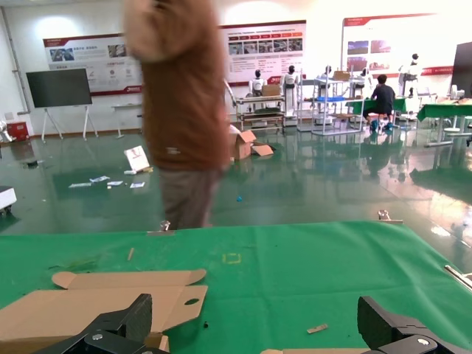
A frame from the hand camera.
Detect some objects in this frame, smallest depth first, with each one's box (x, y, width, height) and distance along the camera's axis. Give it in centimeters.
1. brown cardboard box: [0, 270, 207, 84]; 42.9 cm
2. brown cardboard scrap: [307, 324, 21, 10]; 43.5 cm
3. brown cardboard box: [230, 131, 26, 29]; 413.8 cm
4. brown cardboard box: [333, 71, 17, 10]; 569.5 cm
5. white humanoid robot: [355, 68, 20, 29]; 599.4 cm
6. wall poster board: [341, 13, 127, 64]; 601.5 cm
7. red box: [7, 122, 23, 20]; 602.8 cm
8. white humanoid robot: [399, 54, 24, 43]; 604.6 cm
9. black display screen: [27, 69, 65, 39]; 609.2 cm
10. brown cardboard box: [262, 85, 18, 12]; 612.8 cm
11. white humanoid robot: [281, 66, 18, 52]; 614.4 cm
12. wall poster board: [43, 21, 263, 75]; 618.0 cm
13. white humanoid robot: [248, 69, 19, 42]; 630.3 cm

